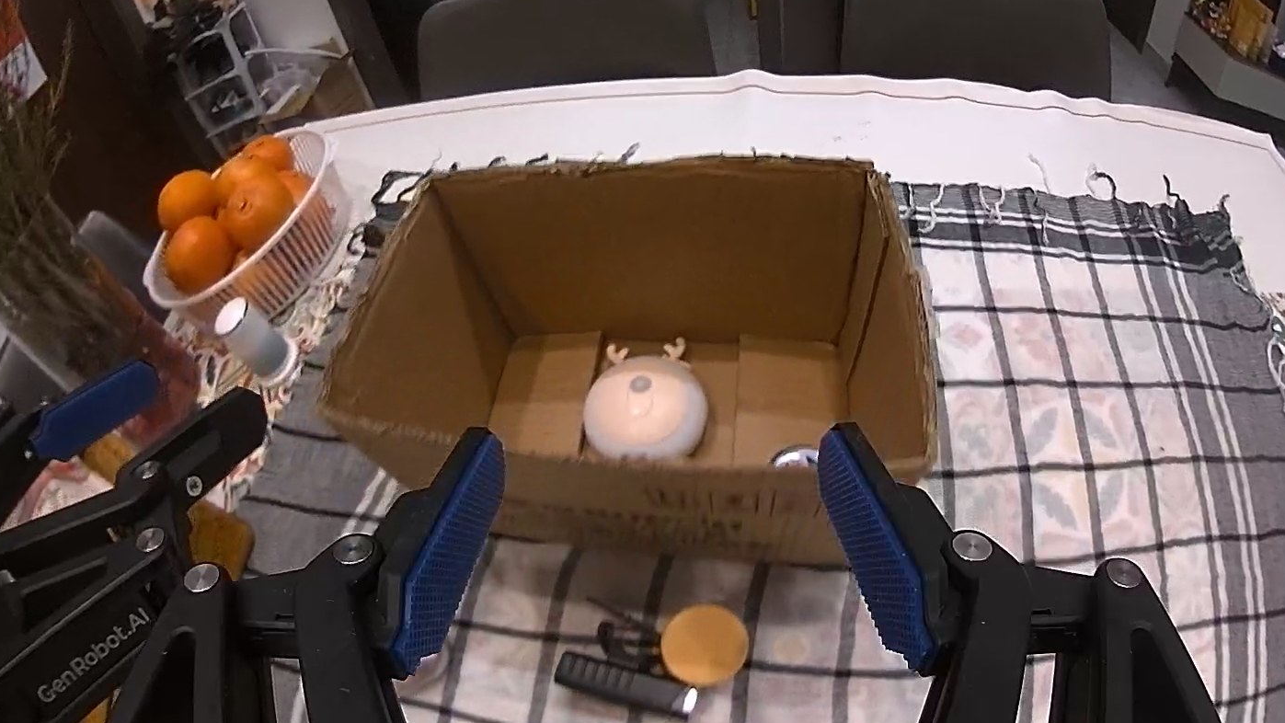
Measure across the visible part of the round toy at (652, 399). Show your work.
Real size ≈ 6.7 cm
Edges: (586, 399), (705, 399)
Size in the image = 705 − 586 = 119 px
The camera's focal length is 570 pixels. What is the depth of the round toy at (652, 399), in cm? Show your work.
Distance from the camera = focal length × real size / size in the image = 570 × 6.7 / 119 = 32.1 cm
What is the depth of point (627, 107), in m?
0.569
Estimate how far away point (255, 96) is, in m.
1.367
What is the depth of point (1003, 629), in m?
0.052
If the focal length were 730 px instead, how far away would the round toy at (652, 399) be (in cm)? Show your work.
Distance from the camera = focal length × real size / size in the image = 730 × 6.7 / 119 = 41.1 cm
